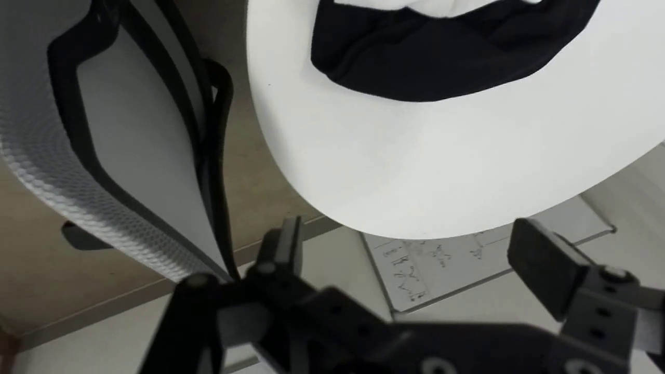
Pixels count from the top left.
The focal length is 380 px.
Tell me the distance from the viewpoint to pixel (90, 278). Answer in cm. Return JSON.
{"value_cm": 189.4}
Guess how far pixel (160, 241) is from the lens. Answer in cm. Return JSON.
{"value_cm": 24.8}
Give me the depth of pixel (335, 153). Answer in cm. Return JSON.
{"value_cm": 59.5}
